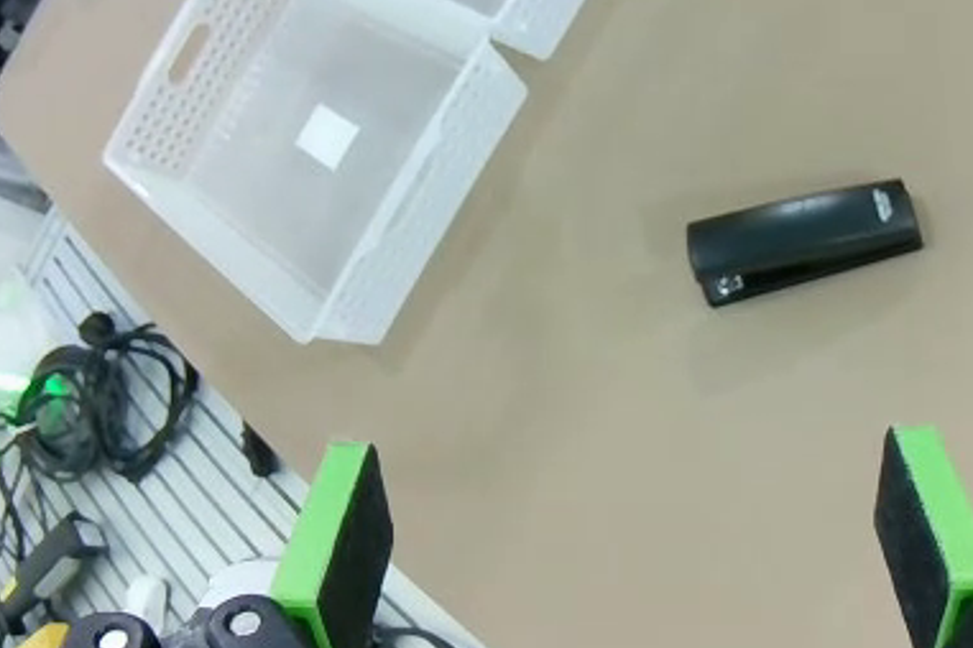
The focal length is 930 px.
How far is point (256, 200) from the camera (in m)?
0.66
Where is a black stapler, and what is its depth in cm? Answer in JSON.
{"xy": [757, 251], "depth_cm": 45.5}
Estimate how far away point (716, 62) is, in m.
0.55
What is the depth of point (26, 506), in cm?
84.4
